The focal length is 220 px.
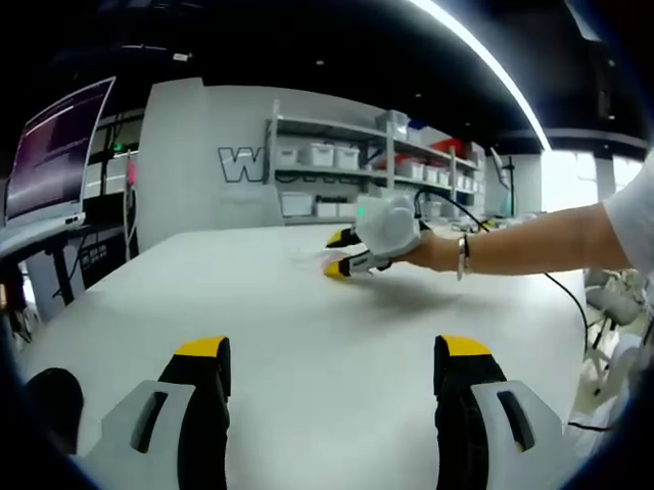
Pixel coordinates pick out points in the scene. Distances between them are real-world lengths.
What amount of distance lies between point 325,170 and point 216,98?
6.096ft

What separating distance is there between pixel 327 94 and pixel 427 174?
2037 mm

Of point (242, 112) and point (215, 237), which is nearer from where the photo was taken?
point (215, 237)

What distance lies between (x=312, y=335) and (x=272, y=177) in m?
2.152

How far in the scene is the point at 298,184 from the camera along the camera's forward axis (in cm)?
291.9

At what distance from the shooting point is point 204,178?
90.62 inches

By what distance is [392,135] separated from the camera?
2.688 metres

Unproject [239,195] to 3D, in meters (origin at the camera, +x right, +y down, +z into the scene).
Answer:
(-0.610, -0.337, 1.357)

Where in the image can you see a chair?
(613,306)

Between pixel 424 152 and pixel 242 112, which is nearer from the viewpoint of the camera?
pixel 242 112

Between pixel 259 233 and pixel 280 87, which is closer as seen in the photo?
pixel 259 233

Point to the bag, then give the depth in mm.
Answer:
(307, 261), 477 mm

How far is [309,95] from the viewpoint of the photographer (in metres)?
2.666

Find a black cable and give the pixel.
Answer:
(576, 301)

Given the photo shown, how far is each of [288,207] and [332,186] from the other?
922 millimetres

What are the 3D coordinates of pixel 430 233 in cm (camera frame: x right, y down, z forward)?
(14.1, -1.7, 28.0)

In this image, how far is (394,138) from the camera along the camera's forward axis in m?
2.757

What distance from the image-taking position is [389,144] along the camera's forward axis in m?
2.674

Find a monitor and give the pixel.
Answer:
[51, 153]

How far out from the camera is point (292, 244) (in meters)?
0.676

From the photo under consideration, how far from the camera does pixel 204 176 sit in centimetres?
229.8
